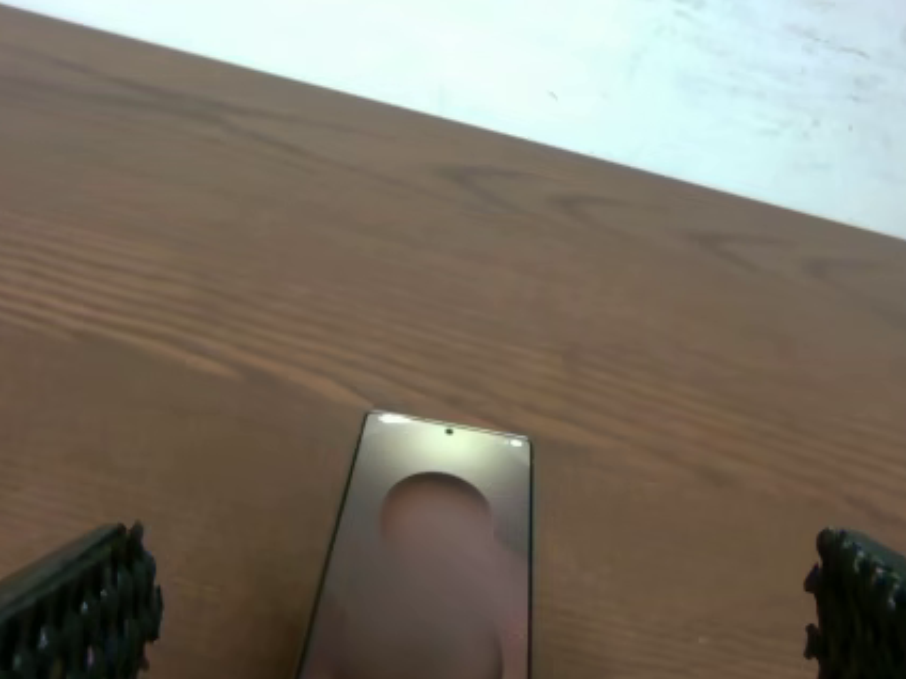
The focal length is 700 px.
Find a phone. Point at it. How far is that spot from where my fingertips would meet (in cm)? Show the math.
Where the fingertips would meet: pixel (492, 567), depth: about 9.5 cm
Phone: pixel (419, 628), depth: about 24.8 cm
Ahead = object depth - fingertip depth = 24.8 - 9.5 = 15.3 cm
Right of the fingertips: about -2.7 cm
Down from the fingertips: about 7.6 cm
Distance = sqrt(ahead^2 + right^2 + down^2) = sqrt(15.3^2 + (-2.7)^2 + 7.6^2) = 17.3 cm
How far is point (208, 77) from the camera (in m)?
0.56
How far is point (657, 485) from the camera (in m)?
0.33
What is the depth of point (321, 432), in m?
0.31
